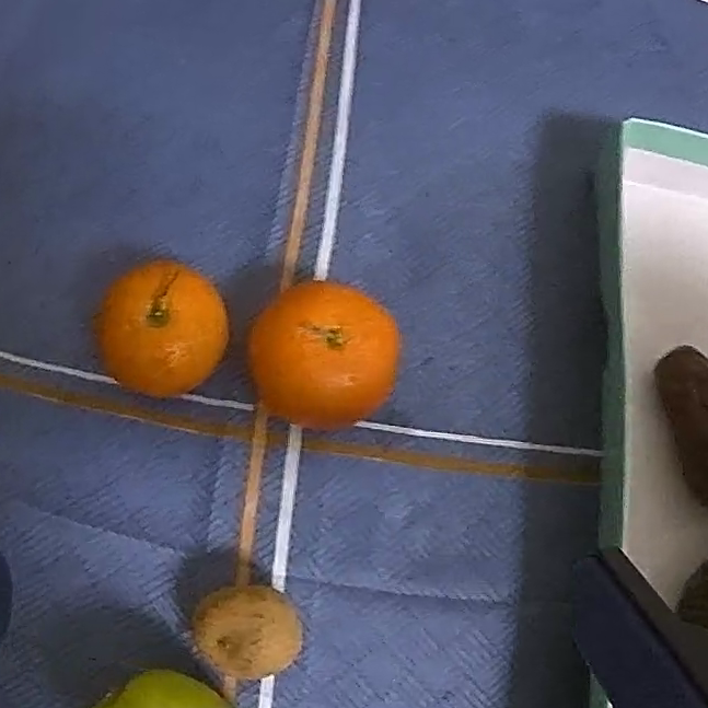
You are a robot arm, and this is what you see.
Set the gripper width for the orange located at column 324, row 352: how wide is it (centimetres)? Roughly 3.7 centimetres.
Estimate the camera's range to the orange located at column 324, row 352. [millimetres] It's 160 millimetres away.
